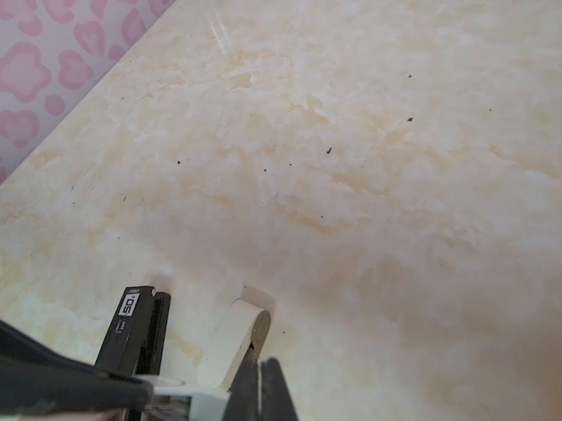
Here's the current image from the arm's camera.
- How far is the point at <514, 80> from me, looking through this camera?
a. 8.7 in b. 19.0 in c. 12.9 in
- c
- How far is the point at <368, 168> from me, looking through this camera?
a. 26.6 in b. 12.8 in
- b
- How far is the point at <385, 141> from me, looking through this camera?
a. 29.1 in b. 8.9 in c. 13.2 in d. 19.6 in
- c
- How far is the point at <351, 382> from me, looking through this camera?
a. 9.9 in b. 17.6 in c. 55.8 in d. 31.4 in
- a
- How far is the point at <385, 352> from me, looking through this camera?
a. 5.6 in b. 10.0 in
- b
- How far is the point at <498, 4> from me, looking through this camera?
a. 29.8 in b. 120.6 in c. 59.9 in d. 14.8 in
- d
